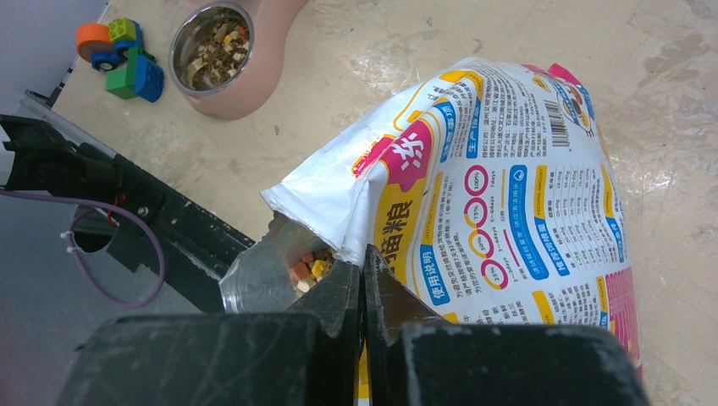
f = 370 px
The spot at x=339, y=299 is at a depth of 8.9 cm.
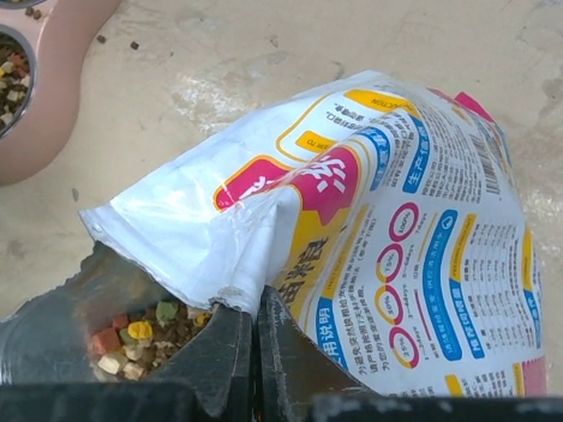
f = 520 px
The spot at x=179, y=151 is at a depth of 48.5 cm.
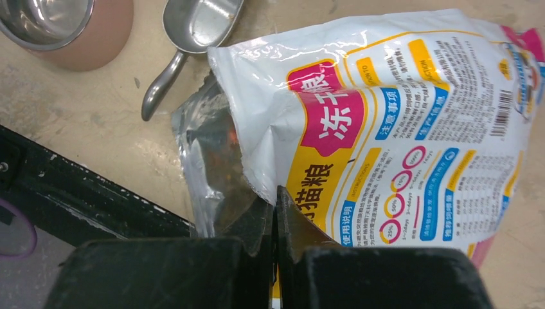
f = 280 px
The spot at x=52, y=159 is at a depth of 39.0 cm.
